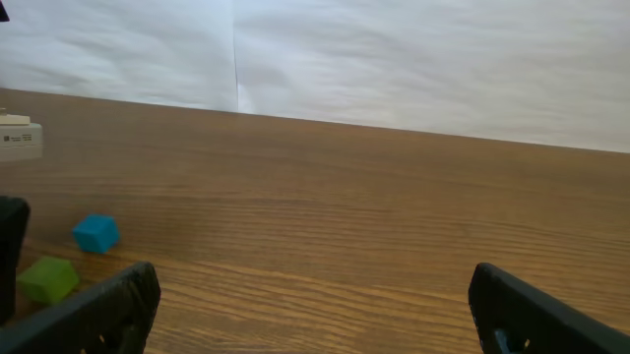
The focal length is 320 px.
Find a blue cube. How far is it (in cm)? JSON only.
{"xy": [95, 233], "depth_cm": 31.3}
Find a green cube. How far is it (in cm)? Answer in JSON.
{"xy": [46, 278], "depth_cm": 26.0}
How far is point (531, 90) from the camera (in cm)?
54.9
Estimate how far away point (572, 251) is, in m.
0.36
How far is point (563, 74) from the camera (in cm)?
52.7
